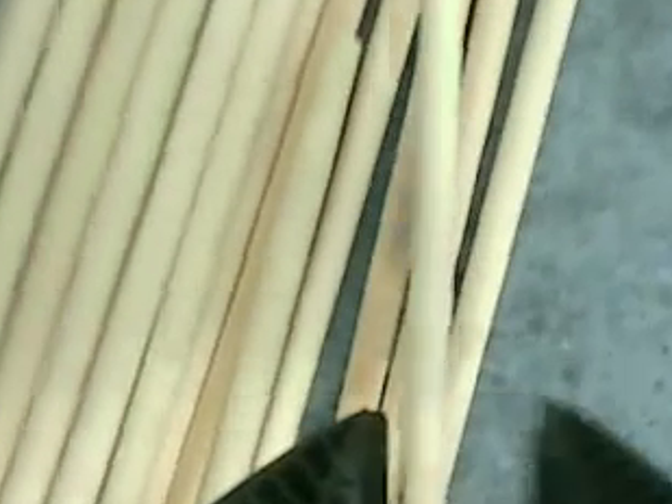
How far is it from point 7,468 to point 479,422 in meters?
0.071

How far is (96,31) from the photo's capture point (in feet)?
0.499

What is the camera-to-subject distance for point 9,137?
153mm

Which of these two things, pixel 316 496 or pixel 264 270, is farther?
pixel 264 270

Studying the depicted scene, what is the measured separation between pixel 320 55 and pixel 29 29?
42 mm

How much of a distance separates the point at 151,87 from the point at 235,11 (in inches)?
0.67

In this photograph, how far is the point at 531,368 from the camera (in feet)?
0.498

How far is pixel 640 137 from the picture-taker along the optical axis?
5.93 inches

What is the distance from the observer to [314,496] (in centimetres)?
11.3

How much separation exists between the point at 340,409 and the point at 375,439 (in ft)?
0.084

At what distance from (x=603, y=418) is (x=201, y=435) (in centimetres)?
6.2

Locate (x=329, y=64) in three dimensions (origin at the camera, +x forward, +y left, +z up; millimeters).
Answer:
(152, 1, 29)

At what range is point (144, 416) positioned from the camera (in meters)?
0.151

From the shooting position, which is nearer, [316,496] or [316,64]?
[316,496]

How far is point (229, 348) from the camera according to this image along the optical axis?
0.503ft

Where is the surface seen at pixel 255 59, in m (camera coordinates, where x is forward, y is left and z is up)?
(0.151, 0.012, 0.029)

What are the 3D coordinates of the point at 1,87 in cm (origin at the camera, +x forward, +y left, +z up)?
(15.2, 4.8, 2.4)

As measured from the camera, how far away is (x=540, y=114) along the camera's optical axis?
0.150 meters

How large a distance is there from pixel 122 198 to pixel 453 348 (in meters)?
0.054

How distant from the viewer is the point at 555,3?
0.147 meters

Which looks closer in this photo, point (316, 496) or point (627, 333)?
point (316, 496)
